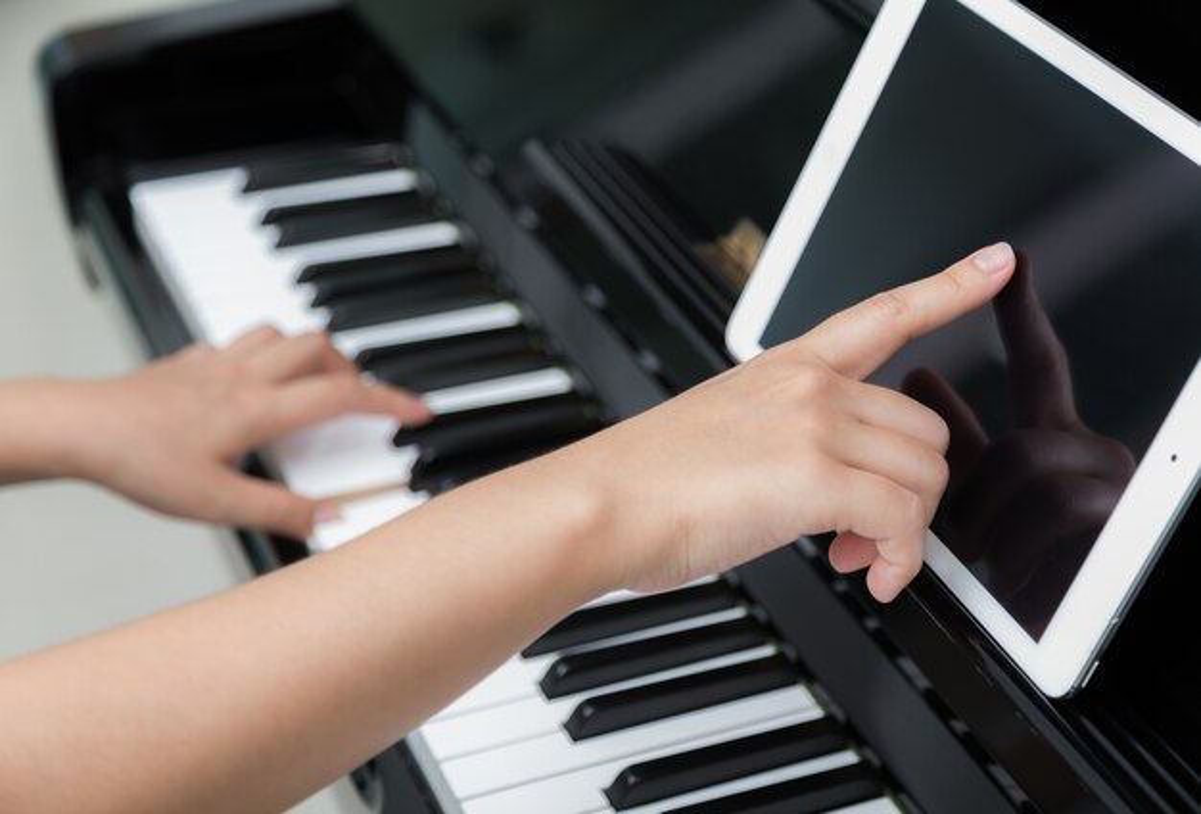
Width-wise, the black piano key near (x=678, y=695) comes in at 1.3 centimeters.
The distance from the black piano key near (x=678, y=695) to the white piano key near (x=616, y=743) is 2.9 centimeters.
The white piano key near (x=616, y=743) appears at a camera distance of 94.0 centimeters.
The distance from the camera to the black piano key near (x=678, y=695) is 94.9 centimeters.
